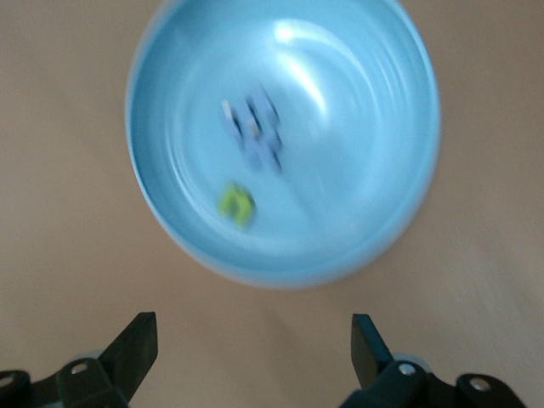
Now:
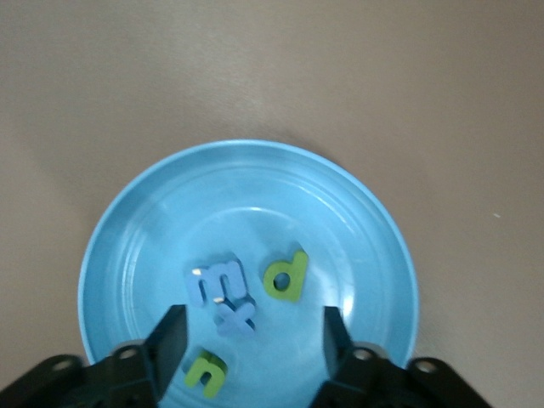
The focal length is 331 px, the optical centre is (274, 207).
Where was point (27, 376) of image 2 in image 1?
on the gripper
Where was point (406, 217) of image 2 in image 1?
[439, 42]
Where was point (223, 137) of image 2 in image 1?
out of view
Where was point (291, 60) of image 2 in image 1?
out of view
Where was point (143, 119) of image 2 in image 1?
out of view
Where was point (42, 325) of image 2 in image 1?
[108, 166]
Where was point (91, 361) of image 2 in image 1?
[140, 181]
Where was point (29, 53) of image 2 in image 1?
out of view
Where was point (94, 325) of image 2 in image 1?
[142, 153]
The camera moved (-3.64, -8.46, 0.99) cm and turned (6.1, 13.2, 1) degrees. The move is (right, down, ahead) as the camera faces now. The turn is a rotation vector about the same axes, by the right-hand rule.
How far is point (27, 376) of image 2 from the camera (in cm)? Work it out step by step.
Match in image 1: it moves with the camera, so can't triangulate
Estimated depth: about 9.9 cm
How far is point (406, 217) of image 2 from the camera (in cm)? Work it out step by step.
Match in image 1: (439, 42)
Lens distortion: small
With the camera's turn undone = (439, 42) rotated by (-6.1, -13.2, -1) degrees = (345, 93)
Parallax in y = 93 - 217 = -124 px
Pixels from centre = 93 - 207 = -114 px
Depth = (focal length * move down - pixels from centre * move ahead) / parallax = (331 * (-8.46) - (-114) * 0.99) / (-124) = (-2800.26 - (-112.86)) / (-124) = -2687.4 / (-124) = 21.7 cm
